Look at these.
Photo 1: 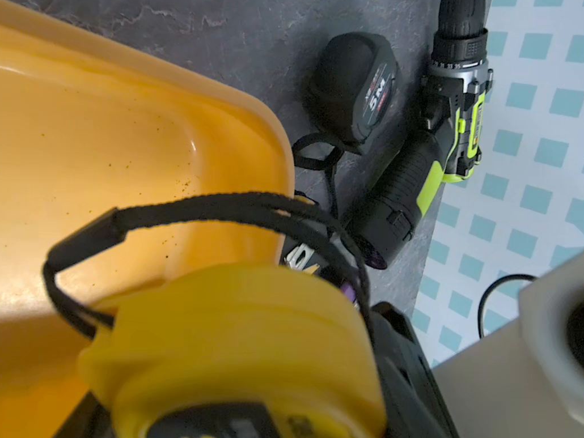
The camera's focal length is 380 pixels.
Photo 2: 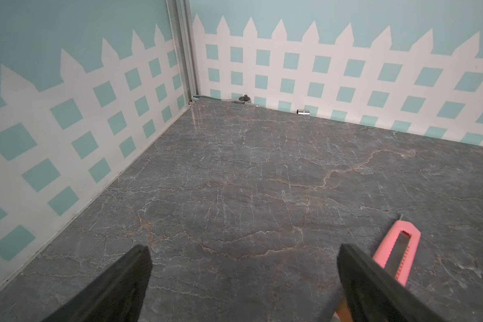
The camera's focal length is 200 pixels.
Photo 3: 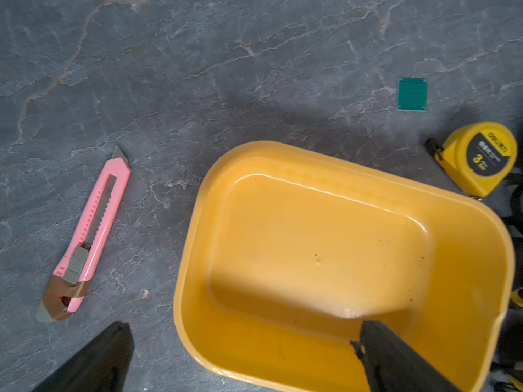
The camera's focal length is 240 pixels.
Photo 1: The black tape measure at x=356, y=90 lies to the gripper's right.
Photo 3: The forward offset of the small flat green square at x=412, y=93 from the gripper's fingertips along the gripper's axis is 19.5 cm.
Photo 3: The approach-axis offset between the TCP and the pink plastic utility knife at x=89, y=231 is 12.5 cm.
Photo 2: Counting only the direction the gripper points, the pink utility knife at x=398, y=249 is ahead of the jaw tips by 7.3 cm.
